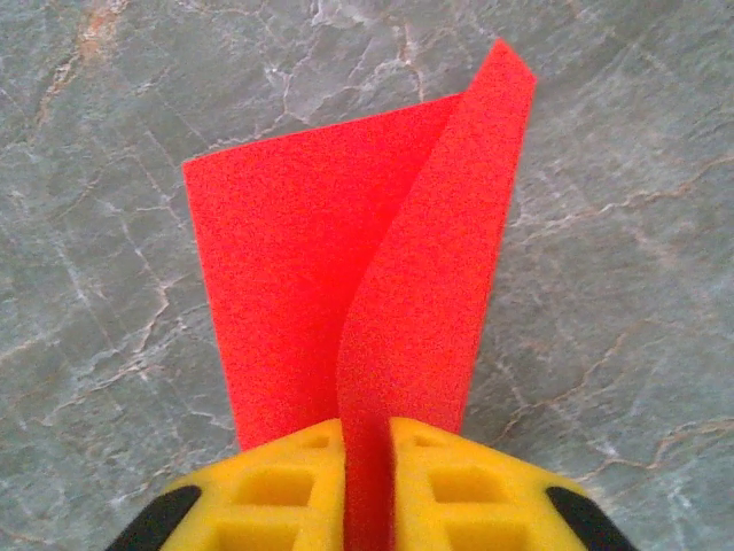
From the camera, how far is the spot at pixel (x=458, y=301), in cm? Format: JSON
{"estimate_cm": 10.6}
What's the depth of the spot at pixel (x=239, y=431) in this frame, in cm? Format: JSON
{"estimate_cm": 11.6}
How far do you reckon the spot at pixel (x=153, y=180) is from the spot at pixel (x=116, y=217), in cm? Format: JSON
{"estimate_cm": 1.5}
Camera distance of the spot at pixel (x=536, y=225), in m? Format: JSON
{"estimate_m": 0.105}
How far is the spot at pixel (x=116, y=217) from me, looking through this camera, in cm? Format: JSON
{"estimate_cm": 12.2}
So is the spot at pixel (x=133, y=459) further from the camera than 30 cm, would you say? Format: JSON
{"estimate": false}
